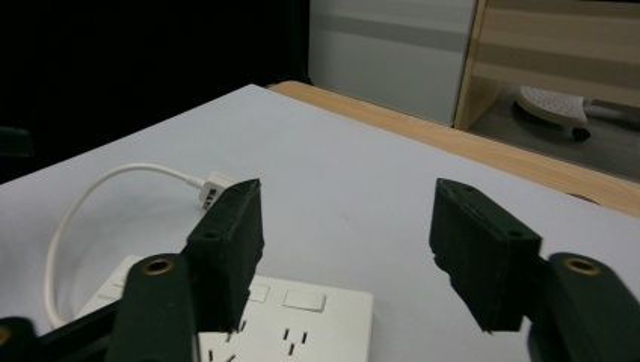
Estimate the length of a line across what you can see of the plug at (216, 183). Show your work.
Actual size ~ 3.8 cm
Edges: (200, 199), (226, 175)
Size in pixels = sqrt((226 - 200)**2 + (199 - 175)**2) = 35 px
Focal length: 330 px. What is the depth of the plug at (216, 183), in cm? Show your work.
Distance from the camera = focal length * actual size / size in pixels = 330 * 3.8 / 35 = 35.8 cm
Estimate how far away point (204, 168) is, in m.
0.424
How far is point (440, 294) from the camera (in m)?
0.260
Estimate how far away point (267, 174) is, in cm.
40.4
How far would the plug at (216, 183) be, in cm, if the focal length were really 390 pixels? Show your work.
Distance from the camera = focal length * actual size / size in pixels = 390 * 3.8 / 35 = 42.3 cm
